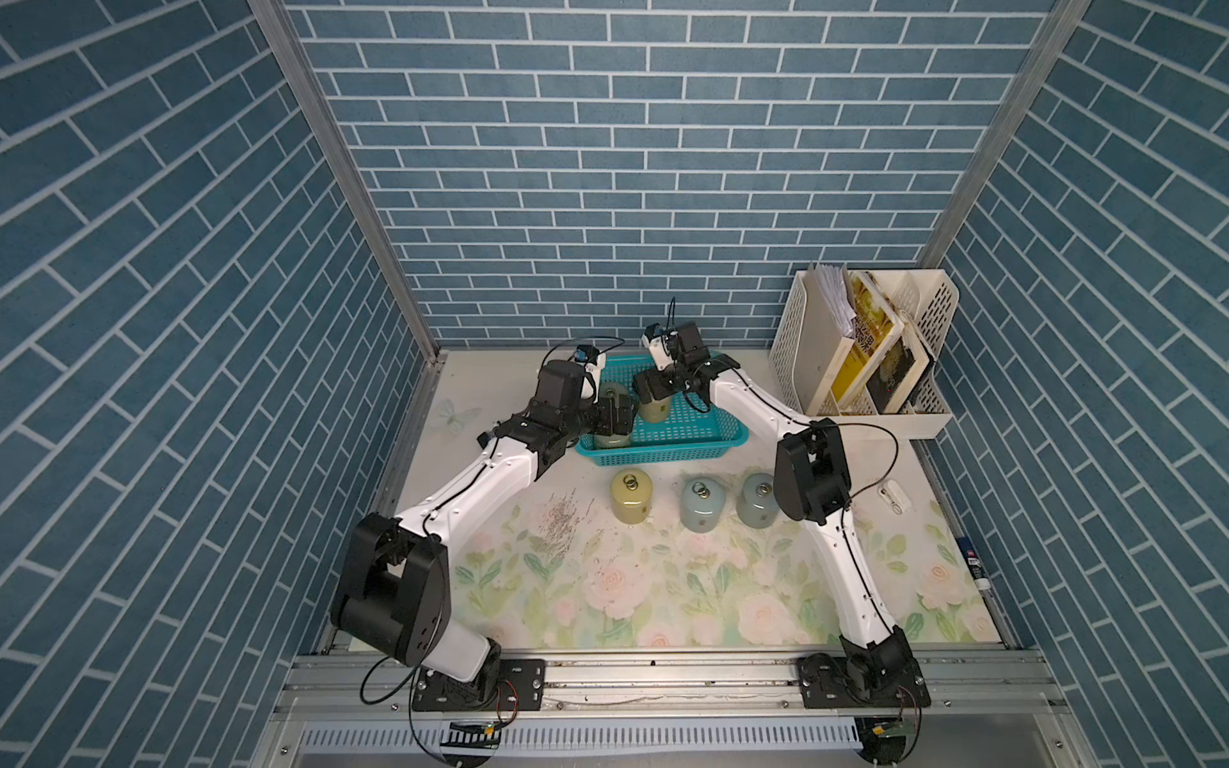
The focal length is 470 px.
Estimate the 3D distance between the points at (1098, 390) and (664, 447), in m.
0.677
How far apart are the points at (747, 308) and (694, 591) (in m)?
0.681
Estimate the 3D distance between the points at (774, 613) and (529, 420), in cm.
54.9
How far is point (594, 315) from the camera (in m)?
1.199
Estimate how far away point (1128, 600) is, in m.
0.643
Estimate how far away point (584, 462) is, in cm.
100.3
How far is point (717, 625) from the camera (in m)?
0.816
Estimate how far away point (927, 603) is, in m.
0.842
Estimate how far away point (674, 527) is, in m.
0.928
